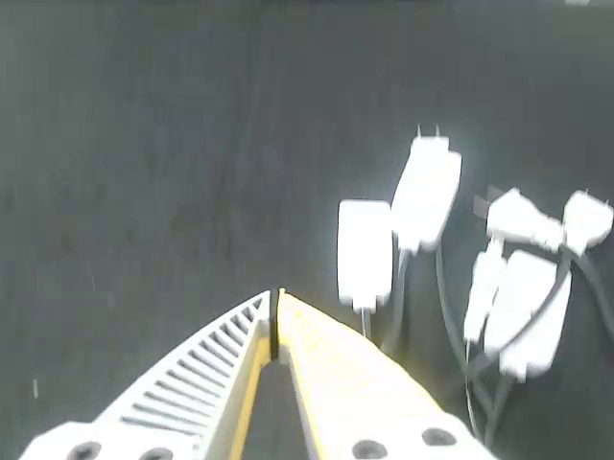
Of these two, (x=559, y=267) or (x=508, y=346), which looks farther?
(x=559, y=267)

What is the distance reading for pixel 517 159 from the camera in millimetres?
296

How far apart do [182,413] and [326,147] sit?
24.8 centimetres

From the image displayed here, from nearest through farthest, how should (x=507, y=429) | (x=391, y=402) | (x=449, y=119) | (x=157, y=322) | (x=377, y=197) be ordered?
(x=391, y=402)
(x=507, y=429)
(x=157, y=322)
(x=377, y=197)
(x=449, y=119)

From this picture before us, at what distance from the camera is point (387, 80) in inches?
13.49

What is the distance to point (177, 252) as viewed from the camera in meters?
0.267

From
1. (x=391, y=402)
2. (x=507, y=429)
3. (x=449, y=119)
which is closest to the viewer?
(x=391, y=402)

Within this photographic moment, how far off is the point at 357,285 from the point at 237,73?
0.212 m

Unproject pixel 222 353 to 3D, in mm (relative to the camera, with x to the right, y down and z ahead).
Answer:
(-17, 29, 100)

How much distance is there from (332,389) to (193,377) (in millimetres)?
29

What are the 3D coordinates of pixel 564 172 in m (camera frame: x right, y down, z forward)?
(0.176, -0.035, 0.289)

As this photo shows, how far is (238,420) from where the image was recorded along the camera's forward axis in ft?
0.309

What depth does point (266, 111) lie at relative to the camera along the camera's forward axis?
330mm

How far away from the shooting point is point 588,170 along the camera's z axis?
289mm

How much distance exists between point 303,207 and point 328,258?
0.040m

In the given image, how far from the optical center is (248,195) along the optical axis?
28.8 cm

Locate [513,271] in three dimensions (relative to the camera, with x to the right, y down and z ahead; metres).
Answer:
(0.114, 0.025, 0.231)

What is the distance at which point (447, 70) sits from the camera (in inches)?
13.63

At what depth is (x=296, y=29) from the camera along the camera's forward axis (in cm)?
38.2

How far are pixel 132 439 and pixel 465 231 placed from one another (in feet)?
0.779

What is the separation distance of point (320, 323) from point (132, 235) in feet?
0.651

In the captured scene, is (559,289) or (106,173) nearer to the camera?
(559,289)
